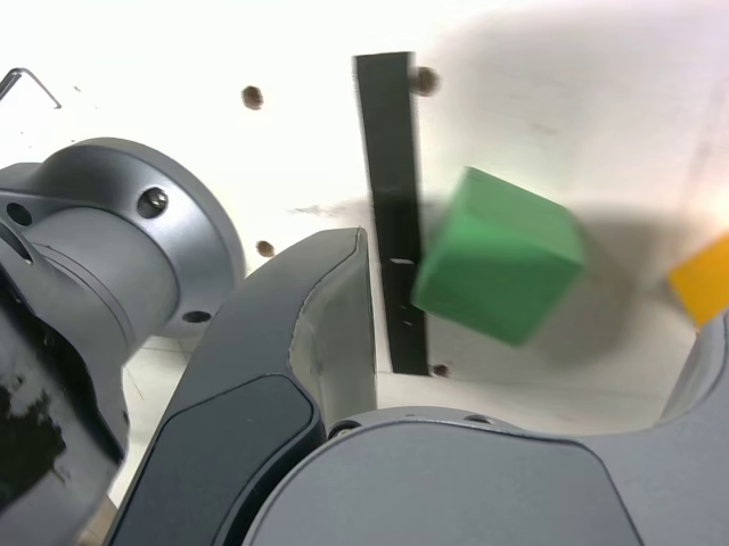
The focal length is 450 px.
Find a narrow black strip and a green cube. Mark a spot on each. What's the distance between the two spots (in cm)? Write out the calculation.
Narrow black strip: at (383, 74), depth ≈ 15.0 cm
Green cube: at (505, 256), depth ≈ 13.3 cm
Offset in the image plane ≈ 7.2 cm
Depth offset = 15.0 - 13.3 = 1.7 cm
Total distance = √(offset in the image plane² + depth offset²) = √(7.2² + 1.7²) = 7.4 cm
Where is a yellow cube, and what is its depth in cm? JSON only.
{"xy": [699, 281], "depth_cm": 15.4}
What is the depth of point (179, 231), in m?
0.187
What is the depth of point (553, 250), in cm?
12.9
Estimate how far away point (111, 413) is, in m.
0.166
